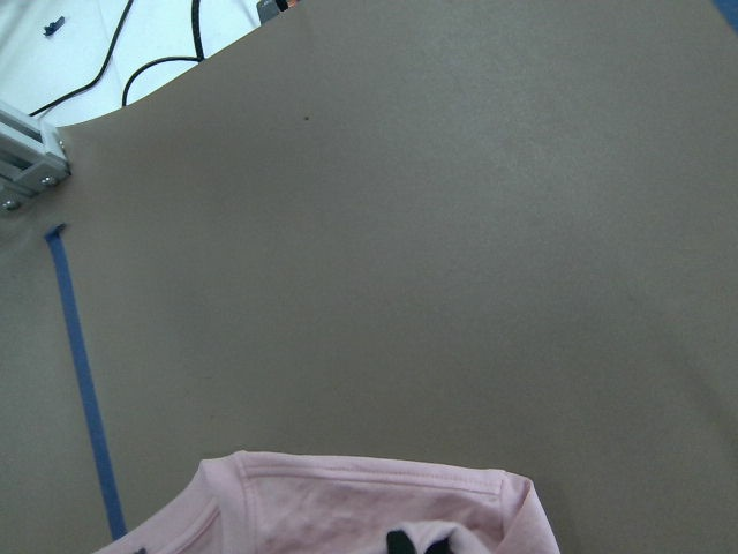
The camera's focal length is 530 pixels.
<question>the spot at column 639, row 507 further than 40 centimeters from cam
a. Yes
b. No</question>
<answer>b</answer>
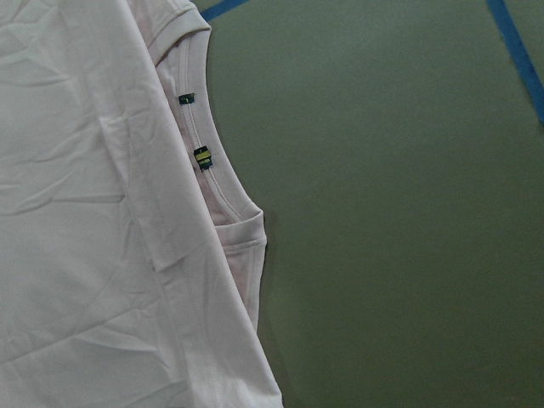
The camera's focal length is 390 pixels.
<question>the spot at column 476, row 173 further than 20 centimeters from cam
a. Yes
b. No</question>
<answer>a</answer>
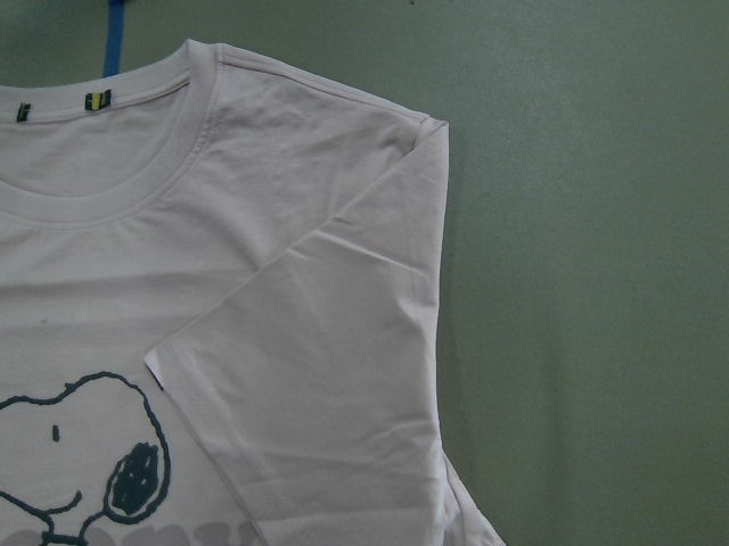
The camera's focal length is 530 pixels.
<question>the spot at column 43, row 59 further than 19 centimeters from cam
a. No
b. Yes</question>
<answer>b</answer>
